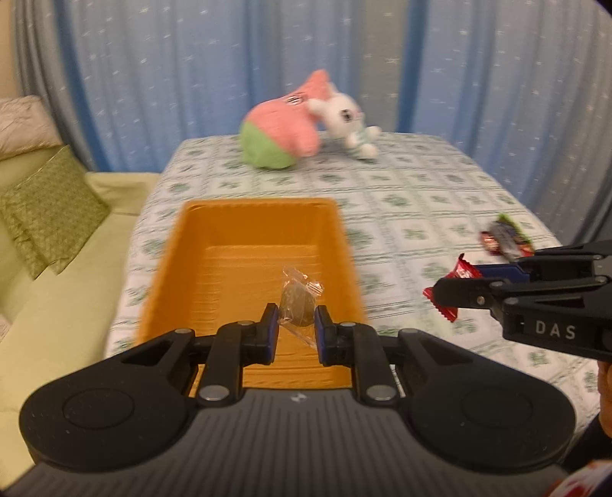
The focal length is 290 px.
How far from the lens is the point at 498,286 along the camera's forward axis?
0.428 ft

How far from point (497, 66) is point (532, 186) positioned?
23.27 inches

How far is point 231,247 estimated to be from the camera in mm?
407

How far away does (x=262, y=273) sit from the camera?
0.373 meters

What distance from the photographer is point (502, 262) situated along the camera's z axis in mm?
389

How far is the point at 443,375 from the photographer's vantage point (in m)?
0.063

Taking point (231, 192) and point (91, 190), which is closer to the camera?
point (231, 192)

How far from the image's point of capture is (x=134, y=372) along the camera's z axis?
62 millimetres

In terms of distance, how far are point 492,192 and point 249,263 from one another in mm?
567

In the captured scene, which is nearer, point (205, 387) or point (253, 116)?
point (205, 387)

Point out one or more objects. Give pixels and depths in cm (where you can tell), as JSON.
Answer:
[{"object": "single orange rectangular plastic tray", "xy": [214, 214], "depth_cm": 38.3}, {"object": "pale green sofa", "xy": [57, 317], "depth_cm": 63.5}, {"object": "clear twisted wrapper", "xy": [297, 302]}, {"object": "white rabbit", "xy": [350, 122], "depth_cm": 56.0}]

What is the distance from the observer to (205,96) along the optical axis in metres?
0.842

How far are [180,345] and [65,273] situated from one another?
1049 mm

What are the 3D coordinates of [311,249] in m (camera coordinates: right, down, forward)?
(0.019, 0.011, 0.407)

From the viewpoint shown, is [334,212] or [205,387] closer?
[205,387]

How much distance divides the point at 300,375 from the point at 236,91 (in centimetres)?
88.3

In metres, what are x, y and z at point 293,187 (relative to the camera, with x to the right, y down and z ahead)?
(-0.008, -0.102, 0.531)

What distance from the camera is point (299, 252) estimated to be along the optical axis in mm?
404
